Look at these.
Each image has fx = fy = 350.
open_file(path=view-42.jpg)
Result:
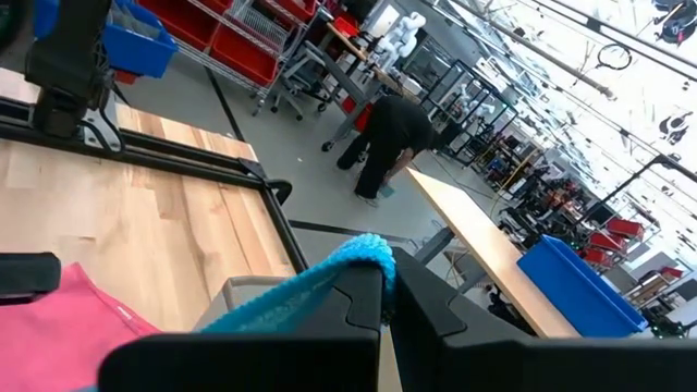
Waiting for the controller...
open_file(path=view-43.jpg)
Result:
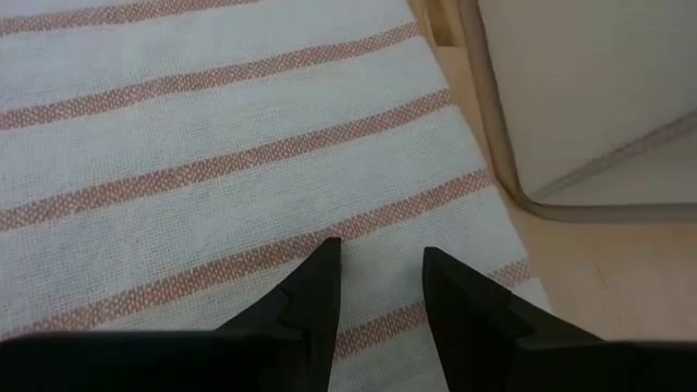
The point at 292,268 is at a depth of 0.1 metres.
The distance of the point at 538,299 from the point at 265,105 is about 0.1 metres.
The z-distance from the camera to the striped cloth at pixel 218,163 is 0.1 metres.
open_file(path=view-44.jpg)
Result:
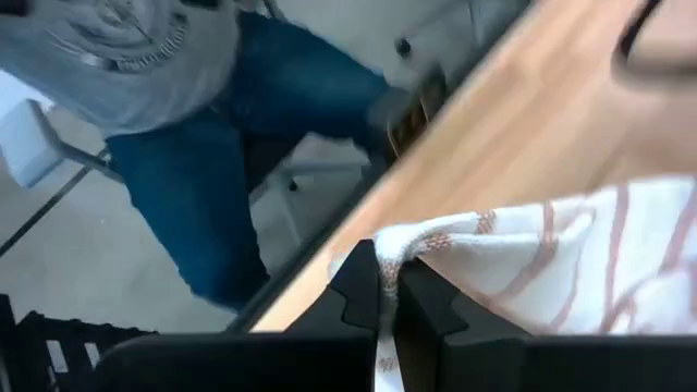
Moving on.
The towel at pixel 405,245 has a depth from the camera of 0.1 metres.
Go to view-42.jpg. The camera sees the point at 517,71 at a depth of 4.8 metres.
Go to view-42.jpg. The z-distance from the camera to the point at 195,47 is 3.0 metres.
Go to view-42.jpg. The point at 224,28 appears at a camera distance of 3.0 metres.
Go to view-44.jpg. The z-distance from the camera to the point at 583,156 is 0.3 metres.
